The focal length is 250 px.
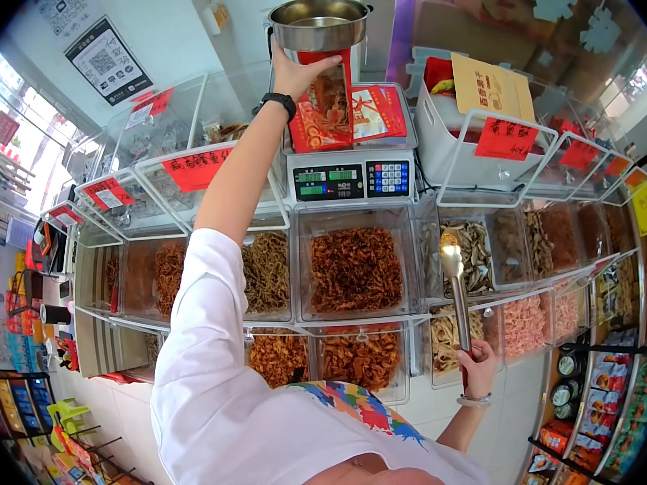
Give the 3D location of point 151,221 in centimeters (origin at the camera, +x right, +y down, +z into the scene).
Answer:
(-57.7, -6.9, 69.2)

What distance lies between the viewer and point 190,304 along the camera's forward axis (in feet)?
0.748

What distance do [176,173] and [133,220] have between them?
0.475 metres

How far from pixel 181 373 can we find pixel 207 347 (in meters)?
0.038

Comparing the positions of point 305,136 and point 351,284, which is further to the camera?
point 351,284

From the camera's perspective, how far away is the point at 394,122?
1.840 ft

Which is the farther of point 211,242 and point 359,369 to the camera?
point 359,369

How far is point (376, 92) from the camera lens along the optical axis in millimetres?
580

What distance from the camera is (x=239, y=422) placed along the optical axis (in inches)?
6.48

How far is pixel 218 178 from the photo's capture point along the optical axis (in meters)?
0.295

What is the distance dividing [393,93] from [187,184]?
0.565 metres

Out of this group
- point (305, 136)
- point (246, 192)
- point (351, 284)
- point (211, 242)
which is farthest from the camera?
point (351, 284)

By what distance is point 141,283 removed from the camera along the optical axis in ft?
2.323

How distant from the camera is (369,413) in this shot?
0.299 metres

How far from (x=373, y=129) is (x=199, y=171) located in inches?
16.19

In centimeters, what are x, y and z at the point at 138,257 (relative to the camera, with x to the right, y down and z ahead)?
(-70.8, 6.1, 76.3)

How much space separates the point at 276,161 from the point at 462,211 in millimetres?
622

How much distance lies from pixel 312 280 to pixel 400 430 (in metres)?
0.466

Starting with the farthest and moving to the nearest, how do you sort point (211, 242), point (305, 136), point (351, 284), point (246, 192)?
1. point (351, 284)
2. point (305, 136)
3. point (246, 192)
4. point (211, 242)

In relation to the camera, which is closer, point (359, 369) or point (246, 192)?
point (246, 192)

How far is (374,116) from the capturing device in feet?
1.884

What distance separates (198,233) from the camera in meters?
0.278

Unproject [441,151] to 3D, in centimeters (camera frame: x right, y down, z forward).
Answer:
(27.3, -21.0, 50.8)
